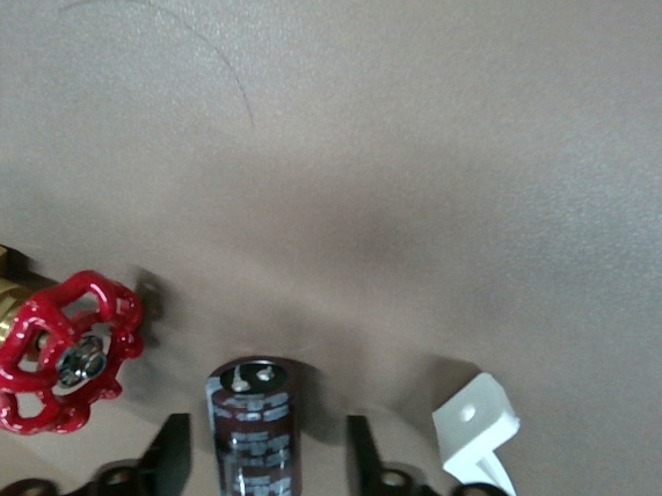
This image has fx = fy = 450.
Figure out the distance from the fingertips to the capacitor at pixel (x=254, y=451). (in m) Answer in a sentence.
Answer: The capacitor at pixel (x=254, y=451) is located 0.030 m from the end effector's fingertips.
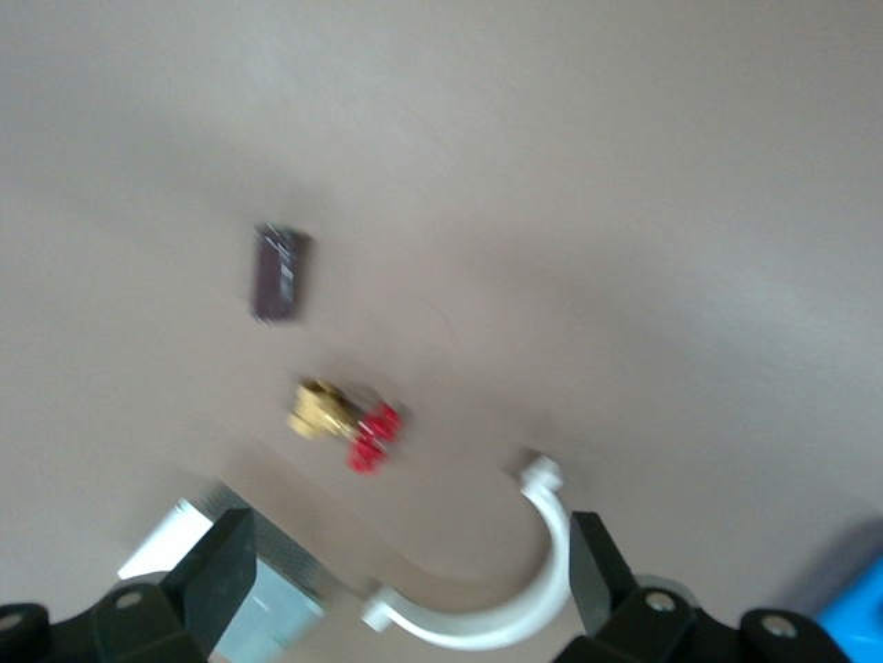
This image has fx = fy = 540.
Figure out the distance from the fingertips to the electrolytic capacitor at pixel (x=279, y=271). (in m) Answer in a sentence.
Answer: The electrolytic capacitor at pixel (x=279, y=271) is located 0.239 m from the end effector's fingertips.
